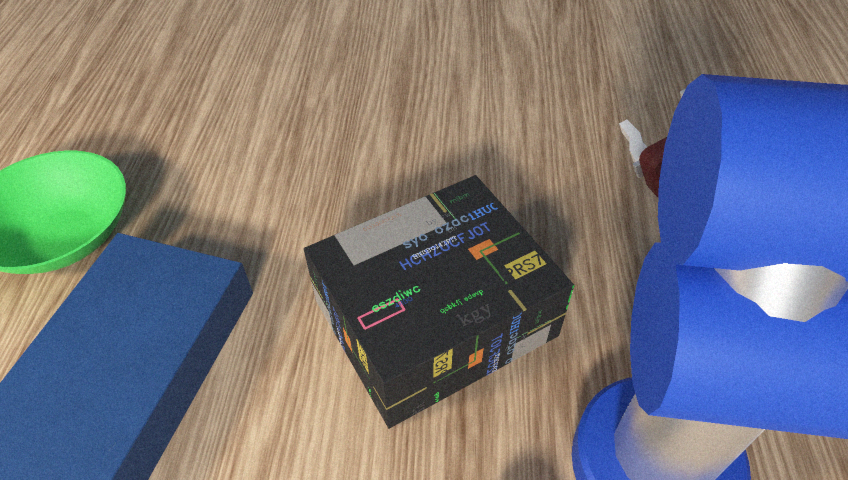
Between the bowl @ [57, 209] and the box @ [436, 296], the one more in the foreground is the box.
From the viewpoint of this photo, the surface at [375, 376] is 19.0 inches away.
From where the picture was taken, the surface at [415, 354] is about 18.9 inches away.
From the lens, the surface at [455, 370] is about 20.3 inches away.
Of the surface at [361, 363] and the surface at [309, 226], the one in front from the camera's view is the surface at [361, 363].
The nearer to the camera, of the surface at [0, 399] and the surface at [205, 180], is the surface at [0, 399].
